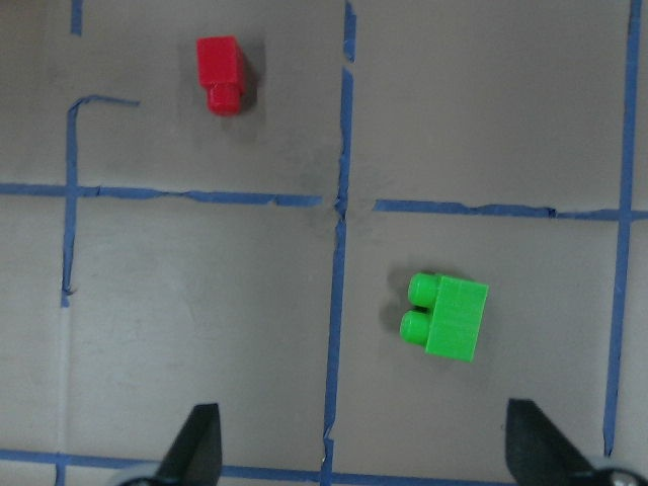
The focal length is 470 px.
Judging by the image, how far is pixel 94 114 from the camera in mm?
412

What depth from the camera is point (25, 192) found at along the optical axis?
418 millimetres

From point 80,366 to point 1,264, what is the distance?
116 mm

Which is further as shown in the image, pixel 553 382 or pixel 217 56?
pixel 553 382

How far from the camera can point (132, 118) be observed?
16.19 inches

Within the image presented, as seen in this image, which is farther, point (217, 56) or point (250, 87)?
point (250, 87)

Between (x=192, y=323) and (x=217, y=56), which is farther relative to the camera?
(x=192, y=323)

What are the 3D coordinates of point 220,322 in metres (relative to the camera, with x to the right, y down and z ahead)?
(-0.093, 0.070, 0.416)

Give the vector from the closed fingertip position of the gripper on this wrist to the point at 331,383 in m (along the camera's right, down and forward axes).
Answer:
(-0.007, 0.066, 0.254)

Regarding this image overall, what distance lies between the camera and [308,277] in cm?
41.0

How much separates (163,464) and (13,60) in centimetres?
43.9

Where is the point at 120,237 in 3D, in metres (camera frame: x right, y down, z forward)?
(-0.181, -0.005, 0.416)

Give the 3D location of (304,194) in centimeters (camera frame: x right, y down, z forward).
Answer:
(-1.9, -4.2, 40.8)

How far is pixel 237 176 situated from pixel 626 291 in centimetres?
34.7

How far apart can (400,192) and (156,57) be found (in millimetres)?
242

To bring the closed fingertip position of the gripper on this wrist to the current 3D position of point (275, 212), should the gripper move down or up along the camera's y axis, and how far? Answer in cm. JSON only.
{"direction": "up", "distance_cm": 8.5}

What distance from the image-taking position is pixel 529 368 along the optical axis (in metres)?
0.41

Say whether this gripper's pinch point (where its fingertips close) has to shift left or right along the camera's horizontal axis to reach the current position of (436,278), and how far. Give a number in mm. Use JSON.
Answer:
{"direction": "right", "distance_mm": 78}

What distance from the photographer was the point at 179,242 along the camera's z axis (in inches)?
16.30

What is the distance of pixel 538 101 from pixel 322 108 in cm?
18.2

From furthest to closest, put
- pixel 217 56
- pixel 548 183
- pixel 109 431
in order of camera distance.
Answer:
1. pixel 109 431
2. pixel 548 183
3. pixel 217 56

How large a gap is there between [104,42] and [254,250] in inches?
8.81

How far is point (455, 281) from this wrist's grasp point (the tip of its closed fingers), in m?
0.23

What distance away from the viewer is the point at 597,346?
402mm

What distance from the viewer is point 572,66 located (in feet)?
1.29

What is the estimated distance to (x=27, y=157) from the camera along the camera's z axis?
1.366 feet

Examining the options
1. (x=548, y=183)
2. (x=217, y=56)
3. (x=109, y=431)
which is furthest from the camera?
(x=109, y=431)
